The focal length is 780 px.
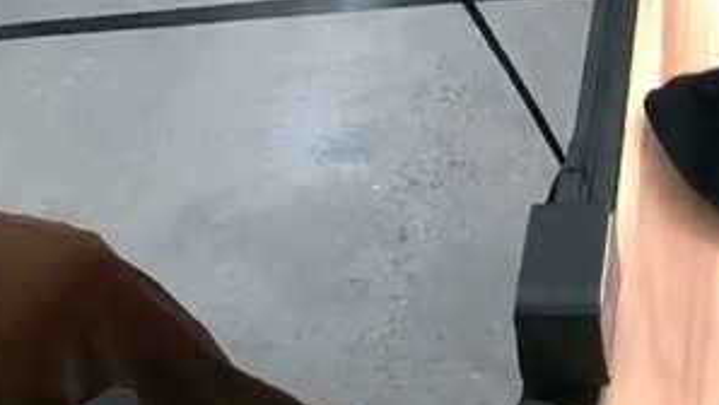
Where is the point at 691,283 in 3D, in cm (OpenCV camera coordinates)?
(11.7, 3.0, 29.3)

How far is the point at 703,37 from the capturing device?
1.252 feet

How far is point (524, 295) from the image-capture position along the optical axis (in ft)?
0.794

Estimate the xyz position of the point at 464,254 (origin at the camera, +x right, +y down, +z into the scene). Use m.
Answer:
(0.158, 0.083, 1.237)

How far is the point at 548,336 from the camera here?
24.4 cm

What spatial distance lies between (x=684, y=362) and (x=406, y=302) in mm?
931

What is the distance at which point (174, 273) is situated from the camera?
1.354 m

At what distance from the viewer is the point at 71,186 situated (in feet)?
5.265

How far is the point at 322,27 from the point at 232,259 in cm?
65.3

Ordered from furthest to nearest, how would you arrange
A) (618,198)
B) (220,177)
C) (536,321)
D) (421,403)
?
(220,177) > (421,403) > (618,198) > (536,321)

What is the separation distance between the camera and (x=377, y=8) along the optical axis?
176.4 centimetres

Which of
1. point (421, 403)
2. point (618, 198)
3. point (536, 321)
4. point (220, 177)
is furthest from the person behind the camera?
point (220, 177)

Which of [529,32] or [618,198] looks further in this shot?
[529,32]

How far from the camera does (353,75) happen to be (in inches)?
63.70

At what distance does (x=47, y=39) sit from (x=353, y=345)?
139.6 centimetres

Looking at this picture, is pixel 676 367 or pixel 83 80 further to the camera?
pixel 83 80

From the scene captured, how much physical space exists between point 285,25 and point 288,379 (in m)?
0.943

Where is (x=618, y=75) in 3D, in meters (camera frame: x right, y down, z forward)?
(0.115, -0.055, 0.378)

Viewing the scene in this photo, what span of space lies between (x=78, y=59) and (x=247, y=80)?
0.548 meters

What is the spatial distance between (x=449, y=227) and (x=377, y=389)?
30.8cm

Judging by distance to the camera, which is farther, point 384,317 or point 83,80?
point 83,80

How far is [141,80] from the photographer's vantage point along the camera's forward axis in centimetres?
181.0

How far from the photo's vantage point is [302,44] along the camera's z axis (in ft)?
5.721
